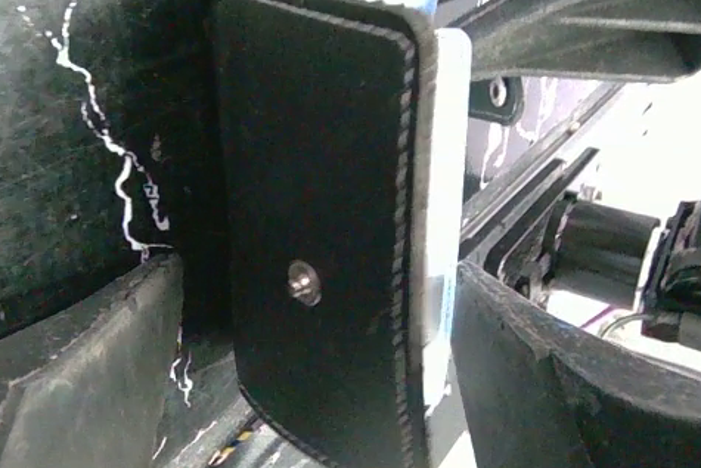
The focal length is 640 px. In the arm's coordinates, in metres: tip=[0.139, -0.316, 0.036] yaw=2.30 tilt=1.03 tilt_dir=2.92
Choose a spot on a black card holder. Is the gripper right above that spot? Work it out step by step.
Black card holder: at (323, 58)
Going straight down, the gripper lands at: (222, 243)
Offset right in the picture ~ -0.019 m, after correcting for the viewing angle (in raw pixels, the point is right of the landing spot)
Offset up in the picture ~ 0.053 m
Picture right, in the arm's axes = (cos(yaw), sin(yaw)) = (cos(2.30), sin(2.30)) = (-0.666, 0.746)
Picture up, in the arm's axes = (-sin(yaw), cos(yaw)) = (-0.746, -0.666)
Move = offset right * picture right + offset up * picture up = -0.019 * (-0.666, 0.746) + 0.053 * (-0.746, -0.666) = (-0.027, -0.049) m
Goal = tip + move = (0.139, -0.316) + (-0.027, -0.049) = (0.112, -0.365) m
Length of the move = sqrt((-0.027)**2 + (-0.049)**2) = 0.056 m
Lined up (within 0.02 m)? 0.056 >= 0.02, so no
